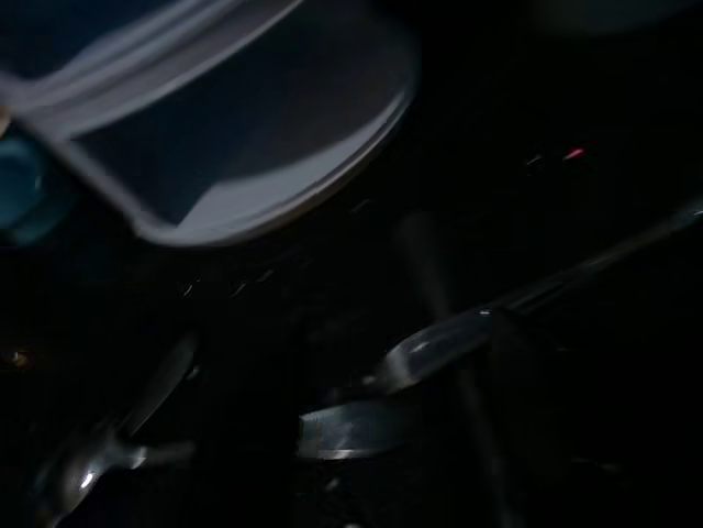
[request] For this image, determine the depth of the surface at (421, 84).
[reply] 29.3 centimeters
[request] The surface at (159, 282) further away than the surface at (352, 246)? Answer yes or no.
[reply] yes
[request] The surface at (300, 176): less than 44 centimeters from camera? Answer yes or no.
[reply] yes
